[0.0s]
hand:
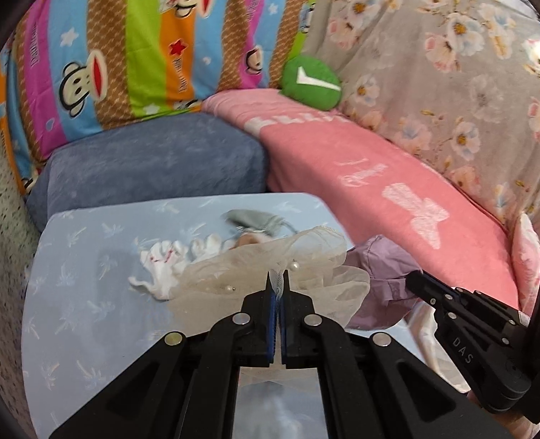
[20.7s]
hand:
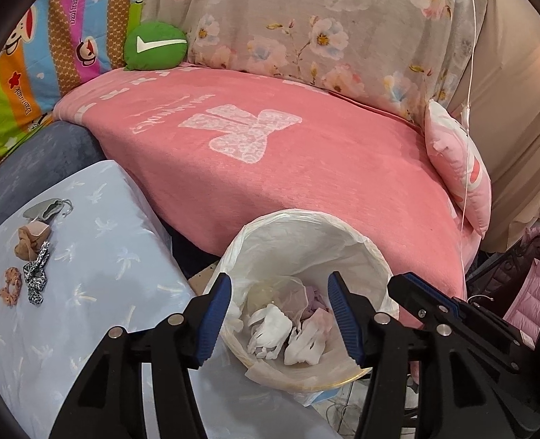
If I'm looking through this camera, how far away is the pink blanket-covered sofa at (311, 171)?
391 mm
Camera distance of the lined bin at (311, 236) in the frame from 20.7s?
357 mm
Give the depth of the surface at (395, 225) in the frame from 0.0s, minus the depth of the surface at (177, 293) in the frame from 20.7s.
221 mm
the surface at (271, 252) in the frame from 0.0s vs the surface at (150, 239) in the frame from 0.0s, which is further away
the surface at (150, 239) in the frame from 0.0s
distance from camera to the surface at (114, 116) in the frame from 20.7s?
440 mm
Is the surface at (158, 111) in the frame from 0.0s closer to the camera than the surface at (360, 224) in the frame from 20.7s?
no
